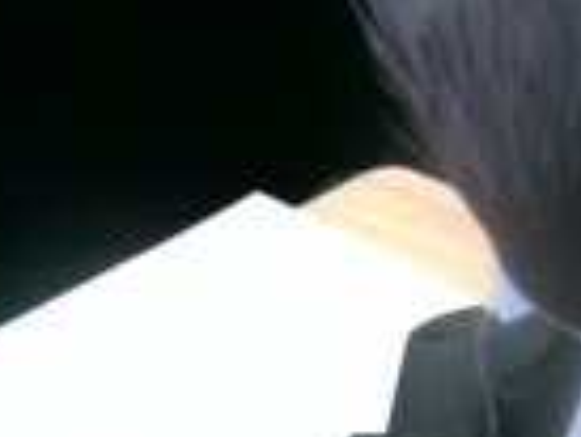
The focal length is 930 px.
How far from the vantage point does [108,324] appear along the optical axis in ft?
1.739

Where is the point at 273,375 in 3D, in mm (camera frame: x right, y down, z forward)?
(-7, 75, 447)

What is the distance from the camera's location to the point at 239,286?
52.9cm

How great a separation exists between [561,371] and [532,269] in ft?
0.040

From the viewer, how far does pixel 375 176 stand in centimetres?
64.4

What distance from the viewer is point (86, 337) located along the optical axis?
52.4cm

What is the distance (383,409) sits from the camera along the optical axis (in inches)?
15.86

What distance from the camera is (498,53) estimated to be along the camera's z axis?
0.065 metres

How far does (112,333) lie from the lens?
520mm

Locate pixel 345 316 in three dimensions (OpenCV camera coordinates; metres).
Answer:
(0.029, 0.050, 0.473)

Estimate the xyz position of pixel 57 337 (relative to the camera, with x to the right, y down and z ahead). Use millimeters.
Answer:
(-122, 66, 532)

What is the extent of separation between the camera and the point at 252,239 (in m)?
0.571

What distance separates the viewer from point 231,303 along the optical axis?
0.513m
